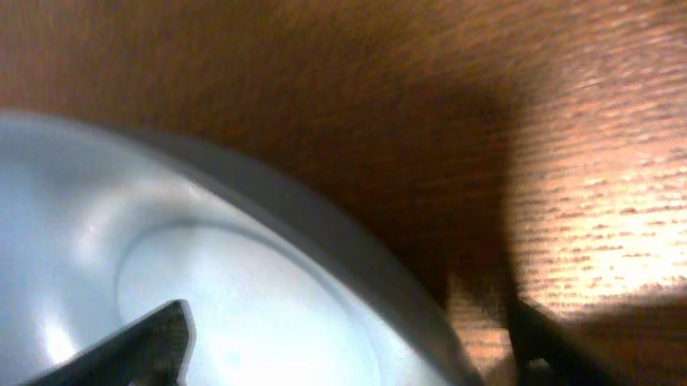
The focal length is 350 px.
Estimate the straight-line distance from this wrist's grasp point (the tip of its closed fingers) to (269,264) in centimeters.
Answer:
2.7

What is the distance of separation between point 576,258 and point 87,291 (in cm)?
16.6

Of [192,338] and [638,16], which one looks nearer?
[638,16]

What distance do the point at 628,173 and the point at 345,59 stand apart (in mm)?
69

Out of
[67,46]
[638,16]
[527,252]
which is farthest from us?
[67,46]

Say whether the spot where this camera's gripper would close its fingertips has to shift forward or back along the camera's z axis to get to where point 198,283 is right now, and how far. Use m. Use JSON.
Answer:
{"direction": "forward", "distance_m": 0.023}

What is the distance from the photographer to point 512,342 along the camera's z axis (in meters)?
0.092

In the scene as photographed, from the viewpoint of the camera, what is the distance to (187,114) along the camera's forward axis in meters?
0.105

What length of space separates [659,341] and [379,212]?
0.251ft

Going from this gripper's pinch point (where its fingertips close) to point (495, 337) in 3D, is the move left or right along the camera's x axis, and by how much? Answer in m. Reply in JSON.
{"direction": "right", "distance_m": 0.045}

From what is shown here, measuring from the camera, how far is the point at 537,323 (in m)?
0.079

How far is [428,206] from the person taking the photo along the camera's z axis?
0.093m

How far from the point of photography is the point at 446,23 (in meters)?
0.077

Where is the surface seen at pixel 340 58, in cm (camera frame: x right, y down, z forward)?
(0.0, -3.3, 8.6)

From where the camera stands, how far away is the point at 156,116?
10.9 centimetres

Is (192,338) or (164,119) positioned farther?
(192,338)

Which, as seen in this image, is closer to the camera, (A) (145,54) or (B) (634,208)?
(B) (634,208)

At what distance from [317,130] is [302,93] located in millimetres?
10

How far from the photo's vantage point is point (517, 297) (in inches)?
3.69

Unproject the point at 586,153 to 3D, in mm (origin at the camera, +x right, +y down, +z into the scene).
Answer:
(55, -9, 77)

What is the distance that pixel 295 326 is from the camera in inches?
4.37

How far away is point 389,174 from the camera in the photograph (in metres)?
0.093

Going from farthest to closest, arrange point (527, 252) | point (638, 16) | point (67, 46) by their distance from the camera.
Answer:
point (67, 46)
point (527, 252)
point (638, 16)

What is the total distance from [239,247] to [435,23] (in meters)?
0.080

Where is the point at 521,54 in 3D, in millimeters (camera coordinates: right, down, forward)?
(39, -30, 75)

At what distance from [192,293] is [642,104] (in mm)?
135

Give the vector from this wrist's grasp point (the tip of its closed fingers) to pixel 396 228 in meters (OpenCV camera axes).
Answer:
(0.016, -0.025, 0.003)
